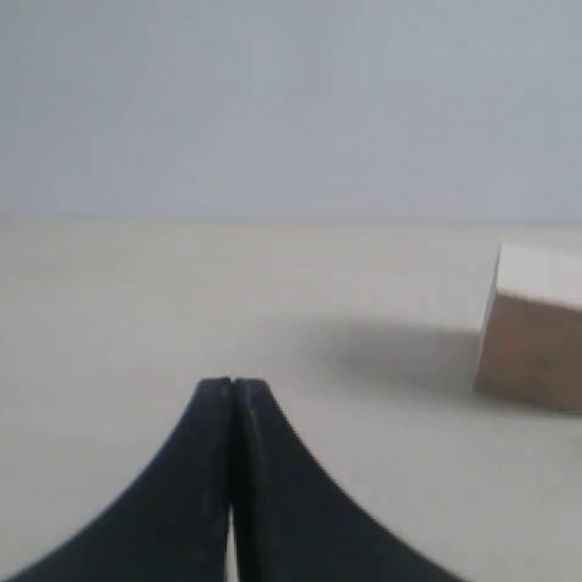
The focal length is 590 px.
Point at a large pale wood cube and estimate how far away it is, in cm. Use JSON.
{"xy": [553, 320], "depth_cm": 40.1}
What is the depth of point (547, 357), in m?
0.414
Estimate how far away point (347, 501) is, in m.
0.076
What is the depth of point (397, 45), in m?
0.592
